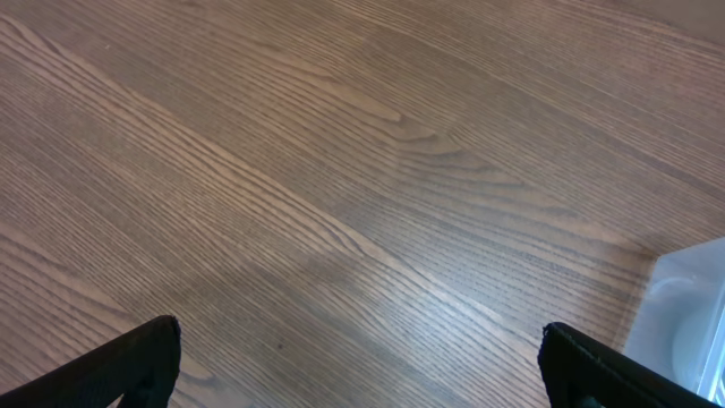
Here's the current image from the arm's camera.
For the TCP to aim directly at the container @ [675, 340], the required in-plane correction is 25.5 cm to the right and 15.8 cm down.
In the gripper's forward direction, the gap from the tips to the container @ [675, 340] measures 14.8 cm.
